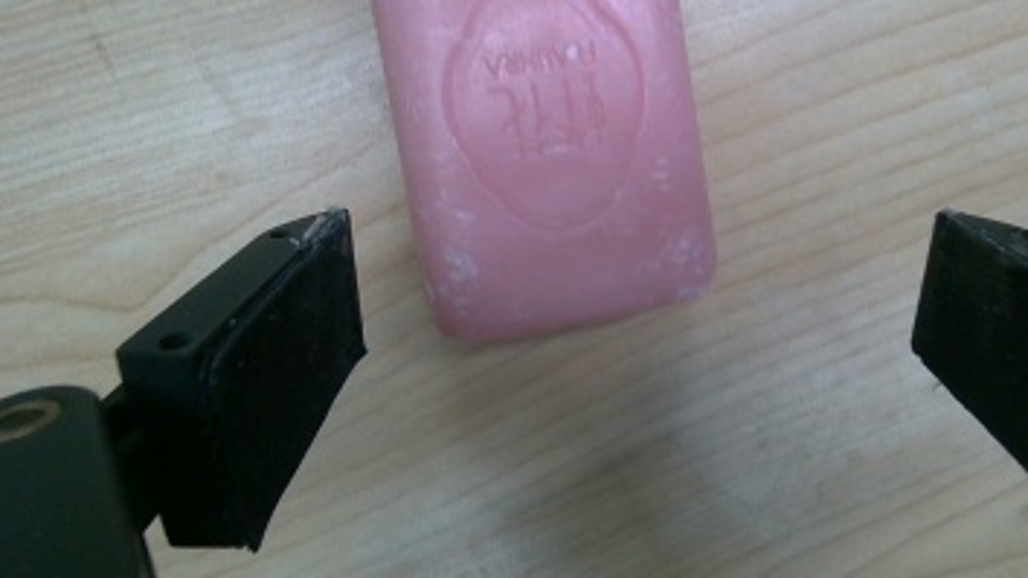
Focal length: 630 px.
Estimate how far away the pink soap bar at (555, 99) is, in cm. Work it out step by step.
True size ≈ 5.1 cm
Opposite edges: (395, 126), (690, 77)
Size in the image = sqrt((690 - 395)^2 + (126 - 77)^2) = 299 px
Depth = focal length * true size / size in the image = 630 * 5.1 / 299 = 10.7 cm
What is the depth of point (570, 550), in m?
0.14
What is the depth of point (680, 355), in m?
0.14
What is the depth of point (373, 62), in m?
0.13
